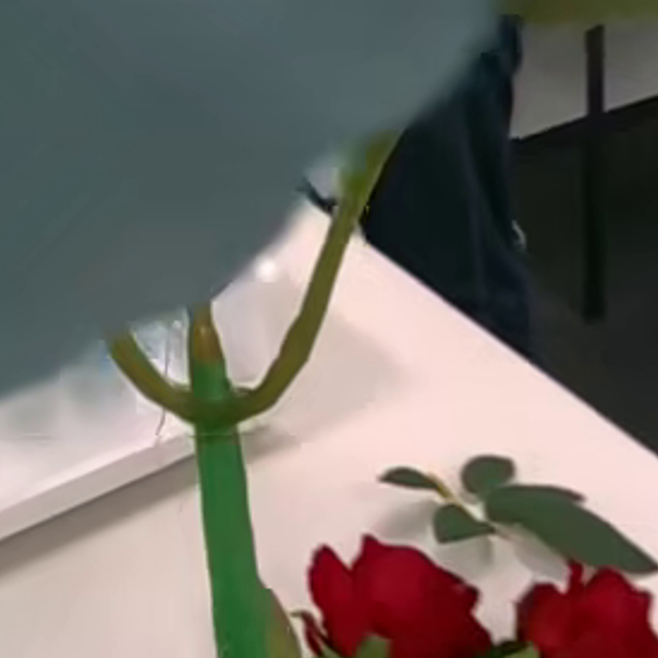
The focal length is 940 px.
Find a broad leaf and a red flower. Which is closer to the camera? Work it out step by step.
Broad leaf: pixel (551, 518), depth ≈ 54.3 cm
Red flower: pixel (599, 652), depth ≈ 39.6 cm
Depths: 39.6 < 54.3
Closer to the camera: red flower
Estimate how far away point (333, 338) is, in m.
0.76
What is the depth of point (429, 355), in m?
0.71
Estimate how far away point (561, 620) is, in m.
0.41
